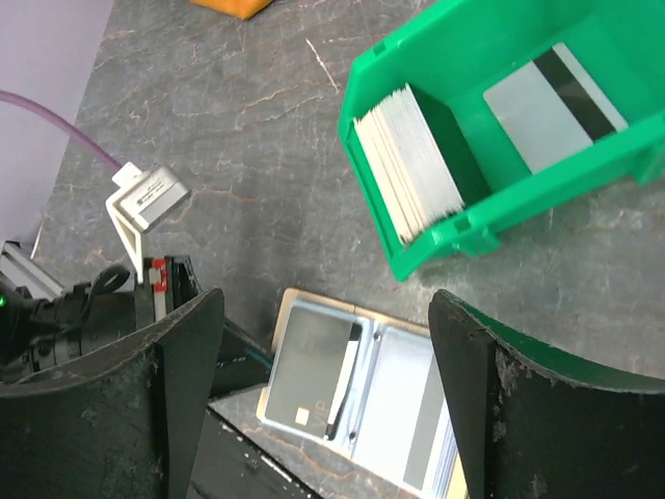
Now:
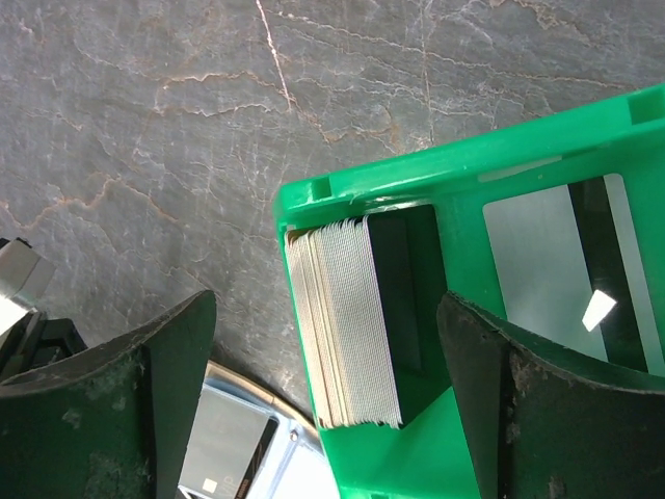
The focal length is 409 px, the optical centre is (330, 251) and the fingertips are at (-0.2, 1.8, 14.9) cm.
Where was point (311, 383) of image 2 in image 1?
[388, 210]
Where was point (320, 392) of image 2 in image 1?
[396, 212]
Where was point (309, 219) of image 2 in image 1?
[368, 100]
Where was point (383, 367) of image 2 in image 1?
[439, 167]
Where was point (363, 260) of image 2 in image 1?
[411, 107]
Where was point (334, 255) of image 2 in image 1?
[390, 112]
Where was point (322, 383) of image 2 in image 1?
[397, 203]
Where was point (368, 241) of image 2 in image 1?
[412, 95]
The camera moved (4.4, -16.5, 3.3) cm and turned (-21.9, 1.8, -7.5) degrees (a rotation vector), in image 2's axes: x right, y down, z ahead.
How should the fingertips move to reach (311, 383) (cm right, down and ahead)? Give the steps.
Same point in image 1: (388, 210)
Lens distortion: small
Without the rotation = (388, 210) rotated by (21.9, -1.8, 7.5) degrees = (397, 47)
Parallax in y = 47 - 383 = -336 px
Pixels from centre = 47 - 251 = -204 px
Depth = (focal length × move down - pixels from centre × move ahead) / parallax = (409 × (-16.5) - (-204) × 3.3) / (-336) = (-6748.5 - (-673.2)) / (-336) = -6075.3 / (-336) = 18.1 cm
Right of the camera = (x - centre x) × depth / focal length = (311 - 330) × 18.1 / 409 = -0.8 cm
Down from the camera = (y - centre y) × depth / focal length = (383 - 251) × 18.1 / 409 = 5.8 cm
Offset = (right, down, depth) - fingertips = (-0.8, 5.8, 18.1) - (-0.2, 1.8, 14.9) = (-0.6, 4.0, 3.2) cm
If I closed now, would that point be between the fingertips? no
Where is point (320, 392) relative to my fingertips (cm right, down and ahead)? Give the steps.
Same point in image 1: (396, 212)
Lens distortion: small
Without the rotation = (396, 212) rotated by (21.9, -1.8, 7.5) degrees = (406, 50)
Parallax in y = 50 - 392 = -342 px
Pixels from centre = 50 - 251 = -201 px
Depth = (focal length × move down - pixels from centre × move ahead) / parallax = (409 × (-16.5) - (-201) × 3.3) / (-342) = (-6748.5 - (-663.3)) / (-342) = -6085.2 / (-342) = 17.8 cm
Right of the camera = (x - centre x) × depth / focal length = (320 - 330) × 17.8 / 409 = -0.4 cm
Down from the camera = (y - centre y) × depth / focal length = (392 - 251) × 17.8 / 409 = 6.1 cm
Offset = (right, down, depth) - fingertips = (-0.4, 6.1, 17.8) - (-0.2, 1.8, 14.9) = (-0.2, 4.3, 2.9) cm
If I closed now, would that point be between the fingertips? no
